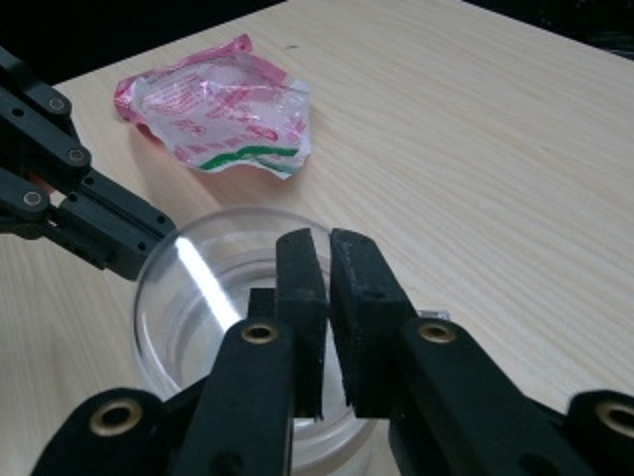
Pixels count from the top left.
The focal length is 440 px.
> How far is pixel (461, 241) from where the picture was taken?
Its depth is about 29 cm.
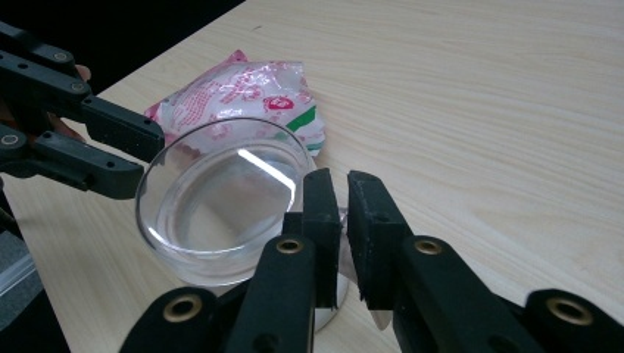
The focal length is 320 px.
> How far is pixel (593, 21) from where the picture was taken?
Its depth is about 31 cm.
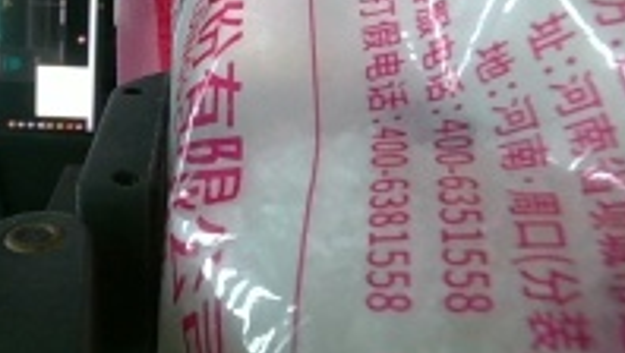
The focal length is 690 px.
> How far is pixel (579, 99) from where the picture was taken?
Its depth is about 8 cm.
